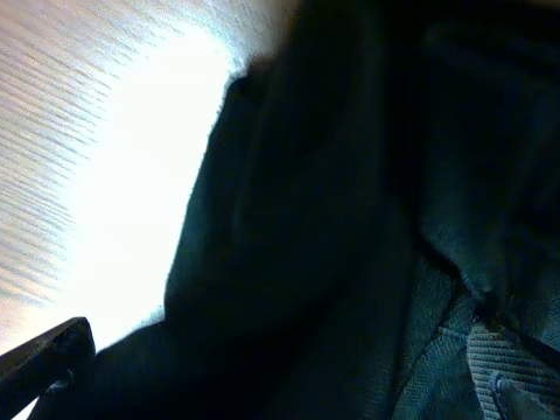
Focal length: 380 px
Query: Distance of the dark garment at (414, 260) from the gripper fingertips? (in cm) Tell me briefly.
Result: The dark garment is 7.2 cm away.
